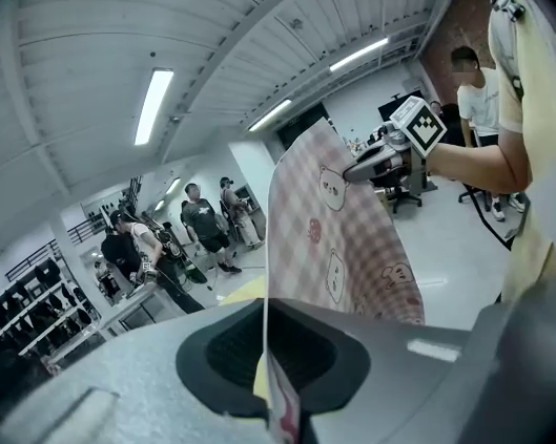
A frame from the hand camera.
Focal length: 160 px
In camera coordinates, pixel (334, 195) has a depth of 304 millimeters.
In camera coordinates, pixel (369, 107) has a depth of 3630 millimeters.
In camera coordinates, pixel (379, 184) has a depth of 310 millimeters.
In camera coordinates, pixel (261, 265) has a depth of 2684 millimeters.
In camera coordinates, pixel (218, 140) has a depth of 3455 millimeters.
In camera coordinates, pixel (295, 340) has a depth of 87 millimeters.
